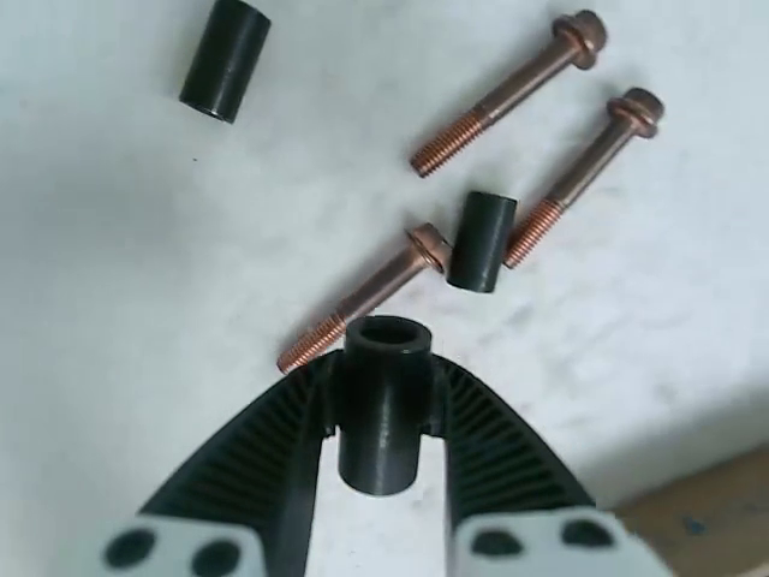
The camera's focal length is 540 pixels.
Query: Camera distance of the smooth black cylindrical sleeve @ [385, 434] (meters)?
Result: 0.12m
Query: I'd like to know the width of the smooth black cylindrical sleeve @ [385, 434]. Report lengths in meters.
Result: 0.02m
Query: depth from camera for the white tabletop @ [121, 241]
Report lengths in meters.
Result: 0.18m
